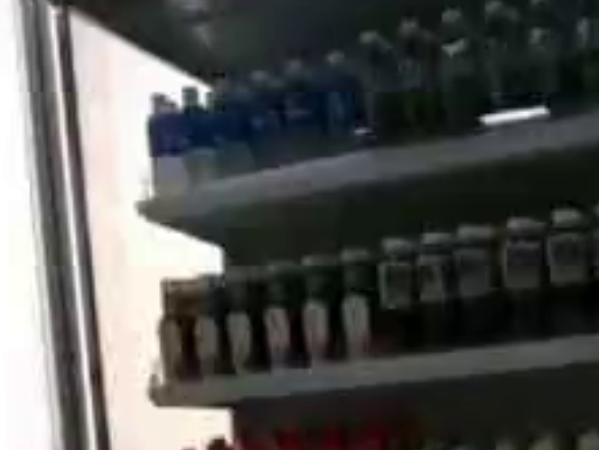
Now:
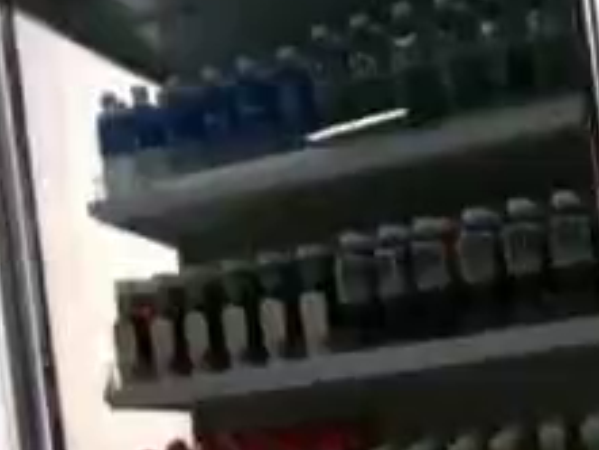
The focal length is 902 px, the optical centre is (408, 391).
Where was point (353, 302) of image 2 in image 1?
[396, 307]
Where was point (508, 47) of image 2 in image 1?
[557, 56]
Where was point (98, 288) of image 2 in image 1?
[145, 286]
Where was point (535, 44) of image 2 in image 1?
[584, 54]
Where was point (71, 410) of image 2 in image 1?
[115, 405]
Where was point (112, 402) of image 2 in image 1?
[155, 399]
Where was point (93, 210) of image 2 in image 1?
[141, 209]
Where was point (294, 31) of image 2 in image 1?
[344, 35]
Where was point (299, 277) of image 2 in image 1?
[343, 281]
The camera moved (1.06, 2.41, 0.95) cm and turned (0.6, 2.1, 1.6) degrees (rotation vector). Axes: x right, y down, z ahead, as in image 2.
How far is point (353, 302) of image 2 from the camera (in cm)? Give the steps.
Match in image 1: (396, 307)
Lens distortion: small
Without the rotation = (396, 307) rotated by (-0.6, -2.1, -1.6) degrees = (361, 317)
Parallax in y = 317 − 302 = 15 px
Pixels from centre = 317 − 391 = -74 px
Depth = (focal length × move down − pixels from centre × move ahead) ÷ parallax = (902 × 2.41 − (-74) × 0.95) ÷ 15 = (2173.82 − (-70.3)) ÷ 15 = 2244.12 ÷ 15 = 149.6 cm
